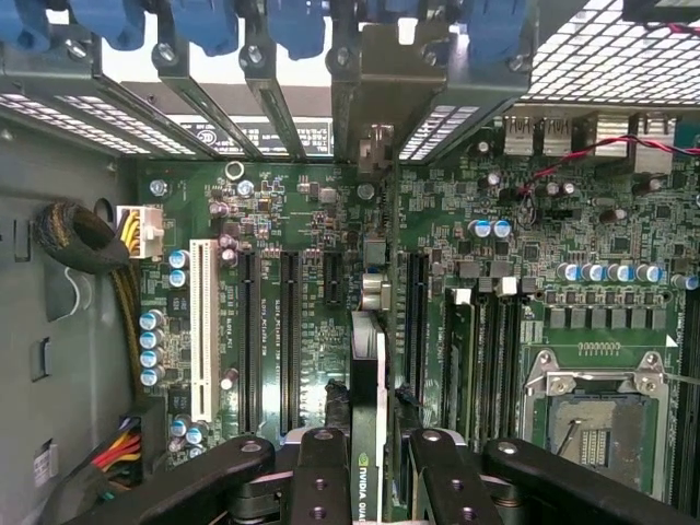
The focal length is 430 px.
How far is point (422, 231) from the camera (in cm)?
21.2
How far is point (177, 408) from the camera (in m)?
0.209
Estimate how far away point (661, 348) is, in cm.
21.9
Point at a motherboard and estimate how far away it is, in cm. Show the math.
Position in the image: (528, 311)
Edge pixels: (143, 341), (684, 326)
Size in pixels = √((684 − 143)² + (341 − 326)²) = 541 px
Physical size ≈ 27.0 cm
Distance = focal length × physical size ÷ size in pixels = 430 × 27.0 ÷ 541 = 21.5 cm
